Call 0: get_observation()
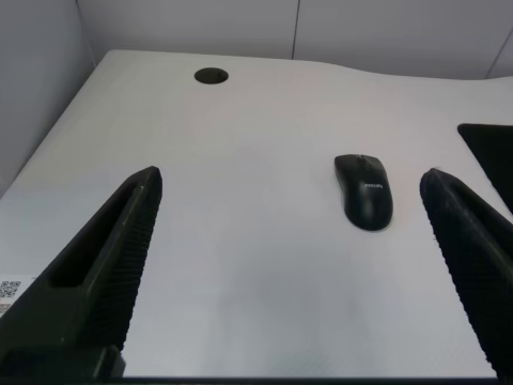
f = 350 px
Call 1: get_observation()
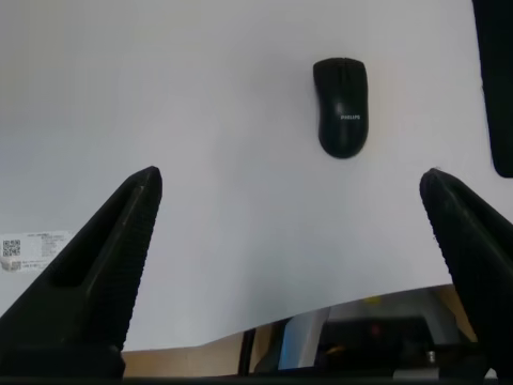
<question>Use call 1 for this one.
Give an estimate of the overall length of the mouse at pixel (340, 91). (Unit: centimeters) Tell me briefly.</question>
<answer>Roughly 11.0 cm.</answer>
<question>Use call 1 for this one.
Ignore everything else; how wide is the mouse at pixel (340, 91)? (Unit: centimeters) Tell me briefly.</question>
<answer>Maybe 5.0 cm.</answer>
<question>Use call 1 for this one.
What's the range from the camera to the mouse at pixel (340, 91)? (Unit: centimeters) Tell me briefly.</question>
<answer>Maybe 36.4 cm.</answer>
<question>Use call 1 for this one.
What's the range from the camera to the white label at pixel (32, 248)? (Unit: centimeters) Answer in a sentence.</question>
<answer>The depth is 34.9 cm.</answer>
